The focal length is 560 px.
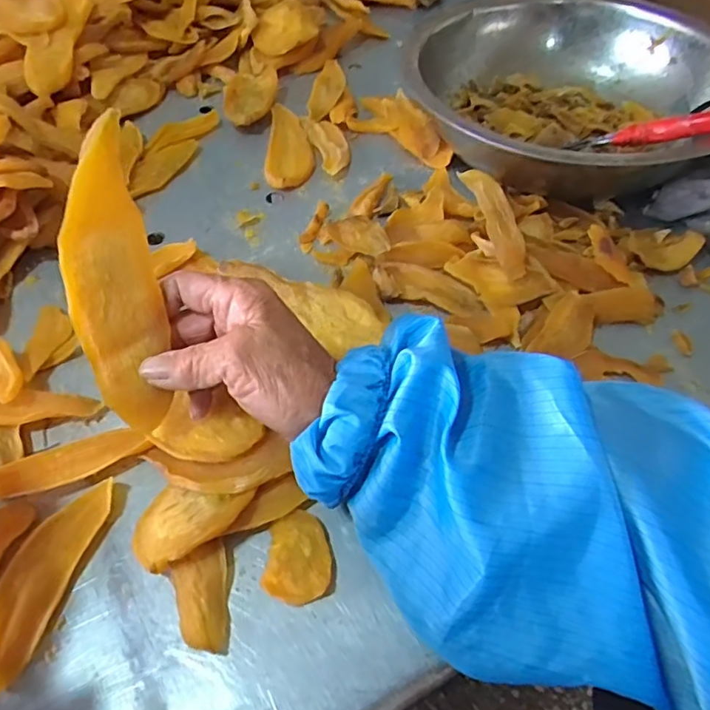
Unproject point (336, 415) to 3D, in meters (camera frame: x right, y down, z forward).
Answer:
(-0.008, 0.027, 0.250)

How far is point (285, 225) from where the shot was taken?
46.0 cm

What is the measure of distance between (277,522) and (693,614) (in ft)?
0.649

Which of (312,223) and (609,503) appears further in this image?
(312,223)

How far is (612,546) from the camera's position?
0.789 feet

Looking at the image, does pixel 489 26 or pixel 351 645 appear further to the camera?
pixel 489 26

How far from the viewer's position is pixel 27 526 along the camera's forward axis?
12.33 inches

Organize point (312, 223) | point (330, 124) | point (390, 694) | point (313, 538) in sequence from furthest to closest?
point (330, 124) → point (312, 223) → point (313, 538) → point (390, 694)

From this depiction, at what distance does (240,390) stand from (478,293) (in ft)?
0.667

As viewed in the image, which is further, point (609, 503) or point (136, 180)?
point (136, 180)

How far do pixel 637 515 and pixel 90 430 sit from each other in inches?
12.16

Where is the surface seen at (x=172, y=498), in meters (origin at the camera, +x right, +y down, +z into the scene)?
(-0.099, 0.078, 0.308)

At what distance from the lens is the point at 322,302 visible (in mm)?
384

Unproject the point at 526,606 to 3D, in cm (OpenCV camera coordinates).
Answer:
(7.5, 11.0, 24.9)

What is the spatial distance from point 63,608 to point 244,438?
123 millimetres

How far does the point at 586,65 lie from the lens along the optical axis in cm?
56.2

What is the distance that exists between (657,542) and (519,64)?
475mm

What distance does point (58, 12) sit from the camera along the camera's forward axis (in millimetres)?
526

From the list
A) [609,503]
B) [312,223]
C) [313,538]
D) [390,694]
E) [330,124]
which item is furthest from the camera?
[330,124]

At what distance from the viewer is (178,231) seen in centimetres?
46.4

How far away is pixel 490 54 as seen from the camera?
54.3cm

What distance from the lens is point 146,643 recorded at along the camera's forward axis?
0.926 feet

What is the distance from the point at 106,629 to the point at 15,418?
13.9 centimetres
